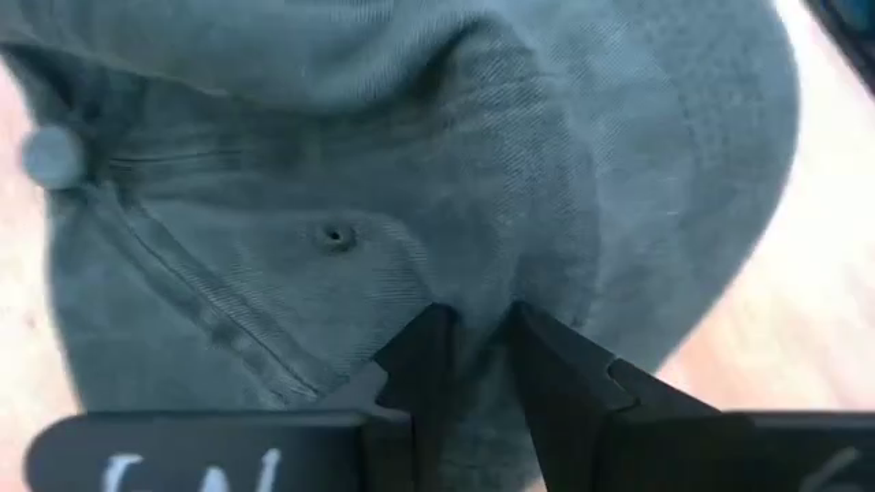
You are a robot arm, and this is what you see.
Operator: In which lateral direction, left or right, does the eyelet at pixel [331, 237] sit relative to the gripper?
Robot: Left.
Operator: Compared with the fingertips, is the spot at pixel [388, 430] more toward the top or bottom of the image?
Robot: Bottom.
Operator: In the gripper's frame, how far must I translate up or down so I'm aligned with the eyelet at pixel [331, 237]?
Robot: Up: 2.1 cm.
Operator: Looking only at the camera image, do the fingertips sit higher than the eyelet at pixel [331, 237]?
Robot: No.
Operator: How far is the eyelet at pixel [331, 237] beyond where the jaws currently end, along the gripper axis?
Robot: Roughly 0.8 cm.
